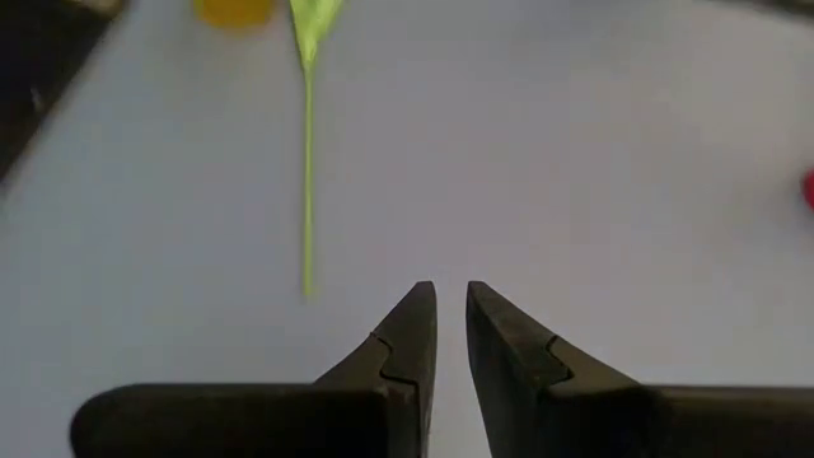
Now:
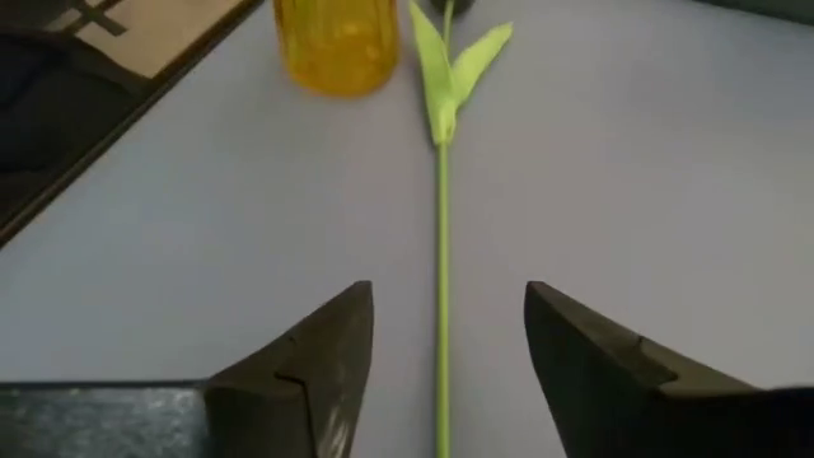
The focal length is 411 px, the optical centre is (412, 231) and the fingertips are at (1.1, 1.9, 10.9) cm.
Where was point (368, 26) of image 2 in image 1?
out of view
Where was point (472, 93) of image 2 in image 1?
[332, 24]
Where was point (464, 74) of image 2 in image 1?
[326, 12]
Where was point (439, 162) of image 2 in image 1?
[306, 89]
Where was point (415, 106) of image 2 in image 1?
[290, 40]
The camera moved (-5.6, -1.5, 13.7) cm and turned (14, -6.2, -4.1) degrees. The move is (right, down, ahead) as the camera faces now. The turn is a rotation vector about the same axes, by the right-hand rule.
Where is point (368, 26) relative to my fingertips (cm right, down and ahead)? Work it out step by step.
In image 1: out of view, so can't triangulate
Depth by eye ~ 20.9 cm
Right of the camera = (x - centre x) * depth / focal length = (368 - 412) * 20.9 / 411 = -2.2 cm
Down from the camera = (y - centre y) * depth / focal length = (26 - 231) * 20.9 / 411 = -10.4 cm
From the fingertips = (right, down, depth) - fingertips = (-2.2, -10.4, 20.9) - (1.1, 1.9, 10.9) = (-3.3, -12.3, 10.0) cm
Between the fingers? no
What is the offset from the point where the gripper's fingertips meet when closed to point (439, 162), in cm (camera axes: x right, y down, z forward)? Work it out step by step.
In image 1: (306, 89)
Lens distortion: small
Corrected for the turn = (306, 89) rotated by (-14, 6.2, 4.1) degrees = (363, 191)
Parallax in x = 363 - 439 = -76 px
Pixels from centre = 363 - 412 = -49 px
Depth = (focal length * move right - pixels from centre * move ahead) / parallax = (411 * (-5.6) - (-49) * 13.7) / (-76) = (-2301.6 - (-671.3)) / (-76) = -1630.3 / (-76) = 21.5 cm
Right of the camera = (x - centre x) * depth / focal length = (439 - 412) * 21.5 / 411 = 1.4 cm
Down from the camera = (y - centre y) * depth / focal length = (162 - 231) * 21.5 / 411 = -3.6 cm
From the fingertips = (right, down, depth) - fingertips = (1.4, -3.6, 21.5) - (1.1, 1.9, 10.9) = (0.3, -5.5, 10.6) cm
Between the fingers? no
